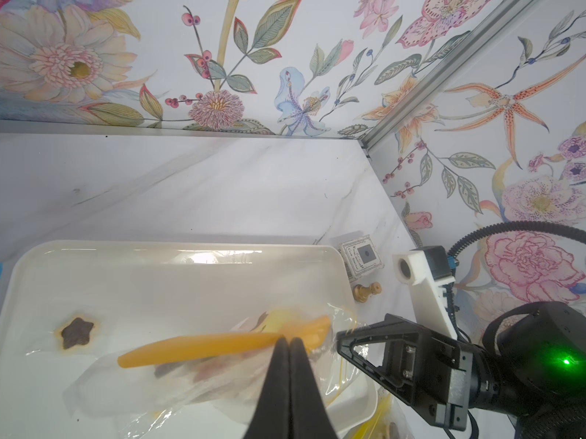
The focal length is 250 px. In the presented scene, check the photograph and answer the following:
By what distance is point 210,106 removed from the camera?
1.287ft

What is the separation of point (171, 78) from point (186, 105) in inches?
1.86

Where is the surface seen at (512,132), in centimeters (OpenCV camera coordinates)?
(44.0, -16.3, 49.5)

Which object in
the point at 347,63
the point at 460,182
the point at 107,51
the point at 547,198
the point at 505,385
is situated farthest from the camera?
the point at 460,182

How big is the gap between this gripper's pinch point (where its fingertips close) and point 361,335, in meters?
0.18

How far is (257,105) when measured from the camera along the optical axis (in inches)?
17.09

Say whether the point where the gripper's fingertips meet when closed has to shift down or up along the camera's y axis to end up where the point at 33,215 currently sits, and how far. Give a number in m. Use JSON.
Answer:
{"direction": "up", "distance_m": 0.053}

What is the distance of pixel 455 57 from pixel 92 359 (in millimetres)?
760

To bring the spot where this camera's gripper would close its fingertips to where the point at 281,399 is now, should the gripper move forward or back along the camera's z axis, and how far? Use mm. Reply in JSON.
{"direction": "back", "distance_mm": 29}

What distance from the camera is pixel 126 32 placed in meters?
0.26

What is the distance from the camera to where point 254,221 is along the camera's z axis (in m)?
0.39

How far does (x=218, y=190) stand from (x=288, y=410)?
1.128ft

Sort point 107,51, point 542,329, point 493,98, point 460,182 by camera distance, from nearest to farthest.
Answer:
point 542,329 → point 107,51 → point 493,98 → point 460,182

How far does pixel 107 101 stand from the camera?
0.32 metres

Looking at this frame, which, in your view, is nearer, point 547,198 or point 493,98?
point 547,198

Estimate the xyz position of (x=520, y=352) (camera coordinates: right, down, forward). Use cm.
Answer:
(19.7, 10.8, 21.7)

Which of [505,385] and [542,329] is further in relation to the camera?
[505,385]

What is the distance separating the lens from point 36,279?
0.23 m

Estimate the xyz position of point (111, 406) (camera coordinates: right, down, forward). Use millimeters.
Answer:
(-161, 155, 220)

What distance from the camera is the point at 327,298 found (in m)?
0.38

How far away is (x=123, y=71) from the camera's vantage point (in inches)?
11.57

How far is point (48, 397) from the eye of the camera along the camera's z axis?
204 millimetres

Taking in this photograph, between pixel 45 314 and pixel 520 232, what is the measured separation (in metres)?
0.75

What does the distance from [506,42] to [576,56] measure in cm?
11.1

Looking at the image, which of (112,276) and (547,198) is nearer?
(112,276)

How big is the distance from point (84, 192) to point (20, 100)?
0.402 ft

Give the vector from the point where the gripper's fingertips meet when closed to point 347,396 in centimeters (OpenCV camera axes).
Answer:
(7.4, 17.7, 24.5)
